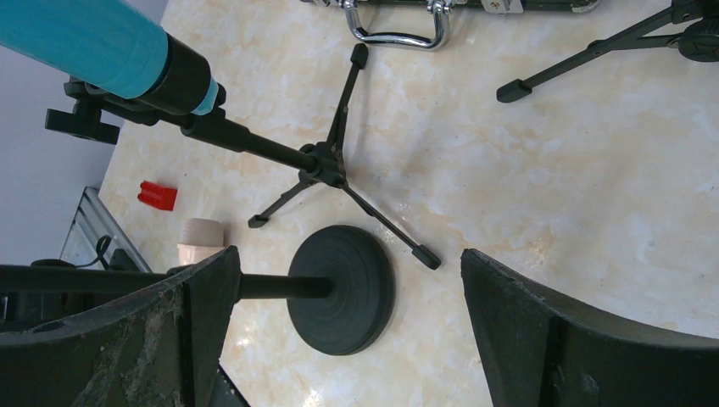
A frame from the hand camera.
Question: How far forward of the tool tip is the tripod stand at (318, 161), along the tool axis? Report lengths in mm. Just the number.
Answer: 142

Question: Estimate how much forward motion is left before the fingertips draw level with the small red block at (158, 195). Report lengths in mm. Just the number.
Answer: 252

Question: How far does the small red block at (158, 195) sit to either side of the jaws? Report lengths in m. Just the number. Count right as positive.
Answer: -0.270

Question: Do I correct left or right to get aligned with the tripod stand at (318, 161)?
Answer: left

